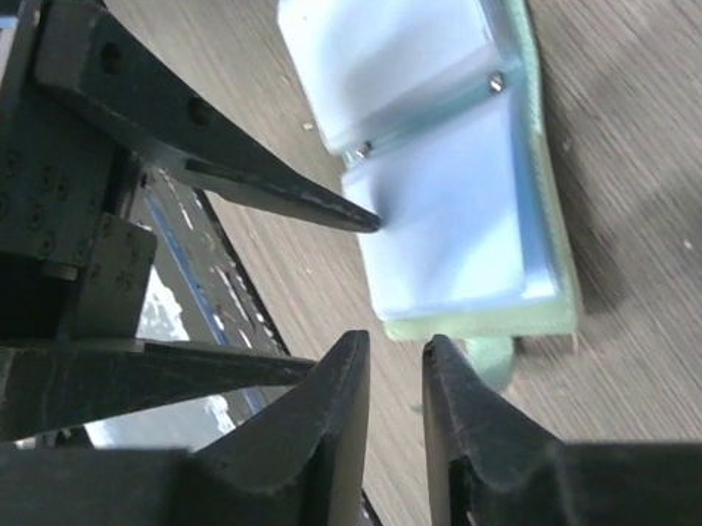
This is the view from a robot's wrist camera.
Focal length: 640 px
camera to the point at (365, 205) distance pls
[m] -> Around 0.24 metres
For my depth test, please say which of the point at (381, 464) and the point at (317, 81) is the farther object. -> The point at (381, 464)
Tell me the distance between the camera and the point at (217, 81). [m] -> Around 0.34 metres
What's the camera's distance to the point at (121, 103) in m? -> Around 0.16 metres
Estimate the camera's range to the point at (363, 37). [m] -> Around 0.22 metres
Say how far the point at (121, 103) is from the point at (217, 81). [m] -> Around 0.19 metres
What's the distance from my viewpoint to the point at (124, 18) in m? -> Around 0.42 metres
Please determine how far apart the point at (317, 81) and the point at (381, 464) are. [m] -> Around 0.18 metres
